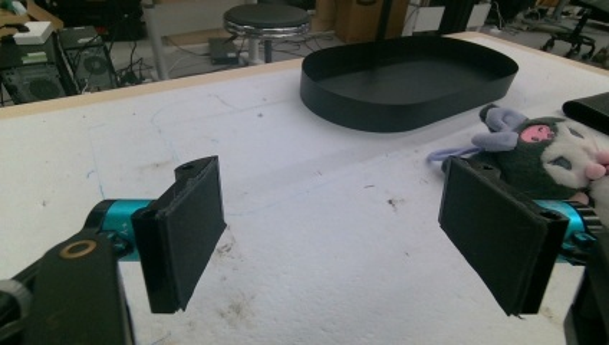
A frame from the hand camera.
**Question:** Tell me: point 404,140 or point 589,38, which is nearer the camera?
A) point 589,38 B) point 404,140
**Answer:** B

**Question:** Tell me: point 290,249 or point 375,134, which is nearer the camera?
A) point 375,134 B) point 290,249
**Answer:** B

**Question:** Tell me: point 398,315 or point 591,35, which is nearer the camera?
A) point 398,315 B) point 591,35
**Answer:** A

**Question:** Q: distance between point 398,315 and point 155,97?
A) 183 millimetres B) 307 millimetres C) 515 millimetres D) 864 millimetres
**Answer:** B

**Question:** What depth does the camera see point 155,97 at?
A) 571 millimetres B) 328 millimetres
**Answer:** B

